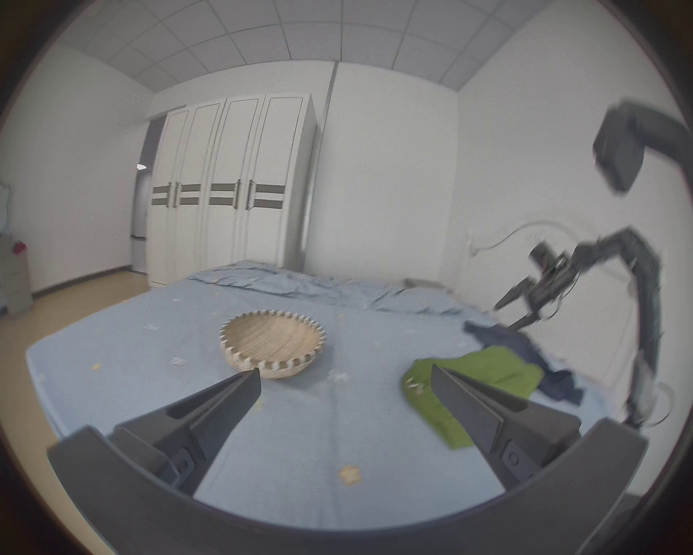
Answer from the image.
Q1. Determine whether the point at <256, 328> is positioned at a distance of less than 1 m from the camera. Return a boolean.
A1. true

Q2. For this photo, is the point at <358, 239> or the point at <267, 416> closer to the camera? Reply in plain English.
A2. Pretty sure it's the point at <267, 416>.

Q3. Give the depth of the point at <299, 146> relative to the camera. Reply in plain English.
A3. The camera is 1.27 m from the point at <299, 146>.

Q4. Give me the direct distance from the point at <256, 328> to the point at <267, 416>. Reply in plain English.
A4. About 0.30 m, straight-line.

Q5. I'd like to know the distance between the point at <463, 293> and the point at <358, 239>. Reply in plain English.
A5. roughly 1.14 m

